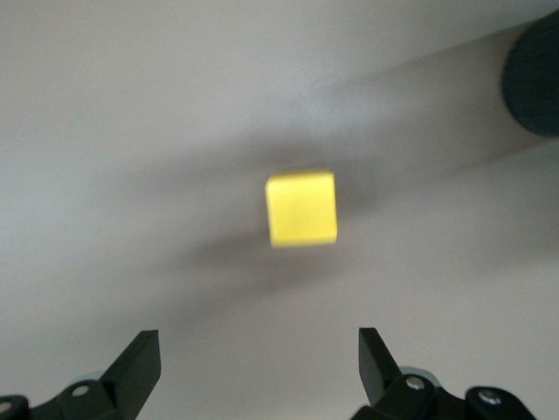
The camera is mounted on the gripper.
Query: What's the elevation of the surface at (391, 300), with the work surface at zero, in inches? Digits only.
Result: 0.0
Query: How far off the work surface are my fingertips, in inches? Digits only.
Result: 5.9
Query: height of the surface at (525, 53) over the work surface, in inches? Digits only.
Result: 1.1
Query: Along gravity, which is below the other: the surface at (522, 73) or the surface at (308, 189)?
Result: surface at (522, 73)
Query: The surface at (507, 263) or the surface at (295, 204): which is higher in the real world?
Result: surface at (295, 204)
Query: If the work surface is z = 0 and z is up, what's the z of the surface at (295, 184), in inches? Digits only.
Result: 2.0
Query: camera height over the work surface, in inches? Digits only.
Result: 11.7
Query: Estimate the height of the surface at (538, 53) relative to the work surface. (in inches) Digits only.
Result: 1.6
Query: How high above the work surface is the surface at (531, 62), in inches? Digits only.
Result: 1.4
